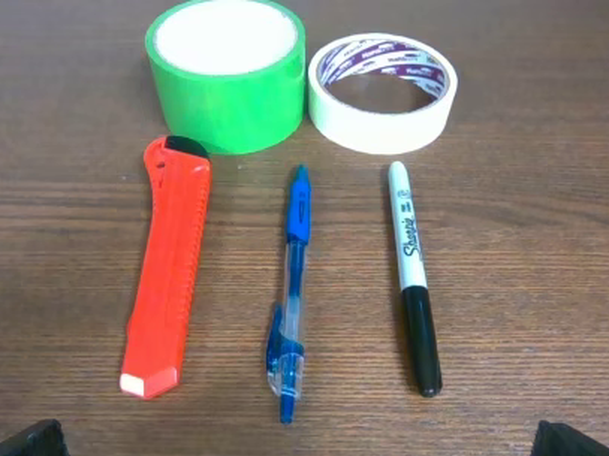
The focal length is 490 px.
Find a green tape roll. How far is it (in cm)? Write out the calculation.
Location: (234, 106)
Opposite edges: (154, 76), (304, 76)
Span in pixels = 304 - 154 = 150 px
True span ≈ 8.2 cm
Depth = focal length · true span / span in pixels = 490 · 8.2 / 150 = 26.8 cm
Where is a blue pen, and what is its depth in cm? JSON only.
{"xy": [283, 349], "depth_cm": 20.8}
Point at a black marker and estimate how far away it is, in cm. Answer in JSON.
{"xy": [419, 323], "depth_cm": 21.4}
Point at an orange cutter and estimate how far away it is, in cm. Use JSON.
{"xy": [177, 157], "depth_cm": 26.2}
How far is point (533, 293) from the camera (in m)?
0.23
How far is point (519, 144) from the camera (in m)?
0.30
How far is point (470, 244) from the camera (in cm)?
25.1
